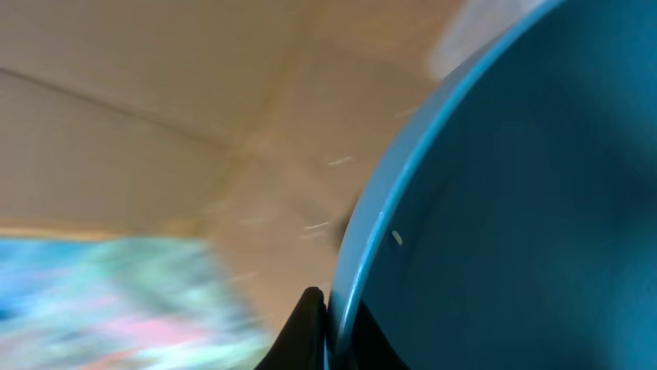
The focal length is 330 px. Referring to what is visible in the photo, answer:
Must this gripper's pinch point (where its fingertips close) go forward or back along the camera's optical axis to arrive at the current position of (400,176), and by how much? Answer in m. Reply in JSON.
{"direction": "back", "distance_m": 0.024}

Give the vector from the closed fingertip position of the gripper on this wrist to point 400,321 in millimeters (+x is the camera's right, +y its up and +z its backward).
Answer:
(27, -16, -27)

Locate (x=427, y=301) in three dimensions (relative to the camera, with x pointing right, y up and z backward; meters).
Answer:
(0.037, -0.044, -0.126)

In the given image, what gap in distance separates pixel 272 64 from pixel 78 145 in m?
0.32

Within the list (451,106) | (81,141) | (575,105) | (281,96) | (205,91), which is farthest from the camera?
(281,96)

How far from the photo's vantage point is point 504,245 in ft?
0.43

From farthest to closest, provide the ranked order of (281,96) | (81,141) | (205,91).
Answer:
(281,96) → (205,91) → (81,141)

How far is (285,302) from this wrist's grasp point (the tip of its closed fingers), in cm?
42.8

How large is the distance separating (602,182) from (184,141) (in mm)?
551

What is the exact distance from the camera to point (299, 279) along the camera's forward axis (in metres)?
0.49

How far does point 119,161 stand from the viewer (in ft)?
1.65

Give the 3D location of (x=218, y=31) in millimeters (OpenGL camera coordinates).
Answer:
(-169, 231, -498)

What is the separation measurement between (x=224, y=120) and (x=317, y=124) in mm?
175

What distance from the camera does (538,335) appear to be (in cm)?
14.6

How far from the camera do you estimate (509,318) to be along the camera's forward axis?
0.459 ft

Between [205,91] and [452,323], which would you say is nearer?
[452,323]

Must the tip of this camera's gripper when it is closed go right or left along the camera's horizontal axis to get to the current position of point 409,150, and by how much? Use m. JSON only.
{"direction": "right", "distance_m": 0.018}

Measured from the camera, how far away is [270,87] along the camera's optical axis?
1.984ft

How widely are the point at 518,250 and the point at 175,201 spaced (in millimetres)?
582

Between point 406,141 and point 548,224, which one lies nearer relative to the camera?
point 406,141

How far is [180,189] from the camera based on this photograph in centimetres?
58.9

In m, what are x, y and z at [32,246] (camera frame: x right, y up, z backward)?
(-0.440, -0.090, -0.486)

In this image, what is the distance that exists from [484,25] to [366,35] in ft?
0.57

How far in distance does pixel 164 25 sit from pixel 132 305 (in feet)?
1.72

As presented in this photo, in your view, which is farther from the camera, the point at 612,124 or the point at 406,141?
the point at 612,124

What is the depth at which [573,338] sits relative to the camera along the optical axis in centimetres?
15.1

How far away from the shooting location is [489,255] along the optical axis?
130mm
